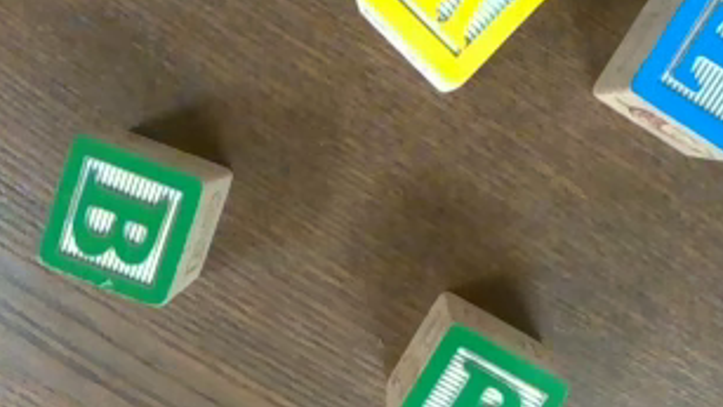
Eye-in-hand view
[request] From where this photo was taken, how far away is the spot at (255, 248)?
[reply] 20 centimeters
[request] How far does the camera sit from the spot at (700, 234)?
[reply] 19 centimeters
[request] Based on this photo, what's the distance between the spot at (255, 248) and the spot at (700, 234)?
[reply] 11 centimeters
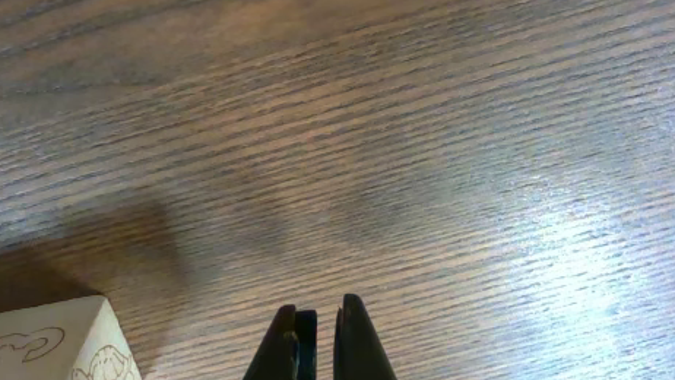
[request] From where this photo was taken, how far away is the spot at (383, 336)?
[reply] 13 centimeters
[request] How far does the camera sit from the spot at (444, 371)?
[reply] 13 centimeters
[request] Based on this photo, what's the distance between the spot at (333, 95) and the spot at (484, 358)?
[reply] 8 centimeters
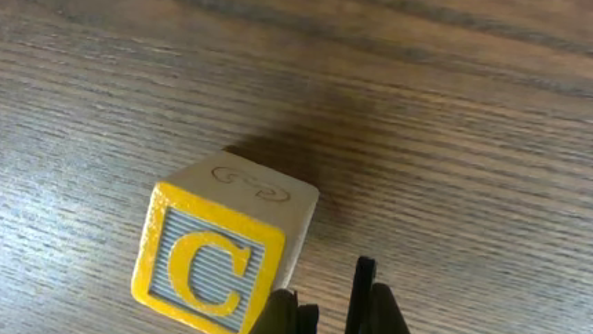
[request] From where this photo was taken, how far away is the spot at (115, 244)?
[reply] 14 centimeters
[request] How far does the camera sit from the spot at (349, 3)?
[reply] 10 centimeters
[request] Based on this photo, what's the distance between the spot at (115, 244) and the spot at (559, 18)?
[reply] 13 centimeters
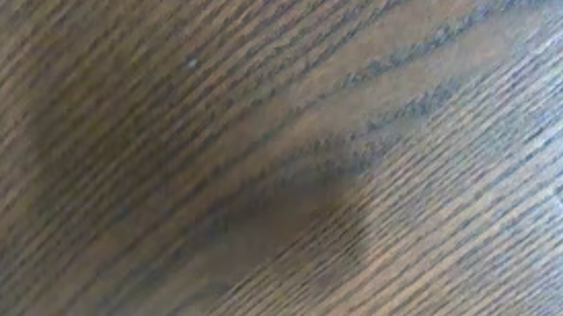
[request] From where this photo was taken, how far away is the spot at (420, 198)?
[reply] 14 centimeters
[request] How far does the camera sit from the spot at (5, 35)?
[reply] 13 centimeters
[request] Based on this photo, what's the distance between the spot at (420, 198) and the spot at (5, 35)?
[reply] 9 centimeters
